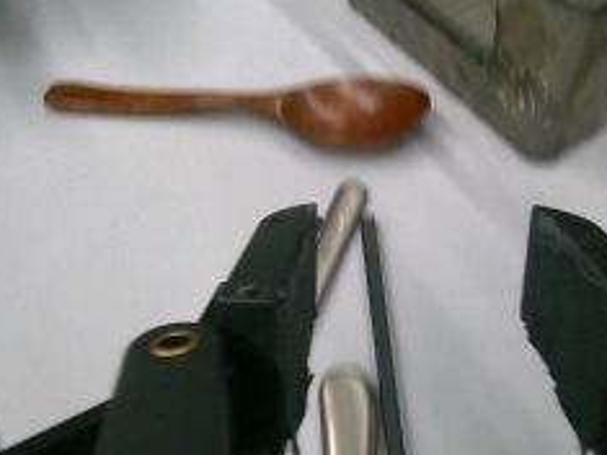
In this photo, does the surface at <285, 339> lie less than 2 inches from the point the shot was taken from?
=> No.
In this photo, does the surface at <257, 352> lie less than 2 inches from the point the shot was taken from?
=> No.
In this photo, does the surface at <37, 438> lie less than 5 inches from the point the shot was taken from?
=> Yes.
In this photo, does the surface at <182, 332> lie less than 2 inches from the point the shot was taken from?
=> No.
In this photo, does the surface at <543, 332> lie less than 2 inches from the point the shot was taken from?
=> No.
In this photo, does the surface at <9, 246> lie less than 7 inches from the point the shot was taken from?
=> No.
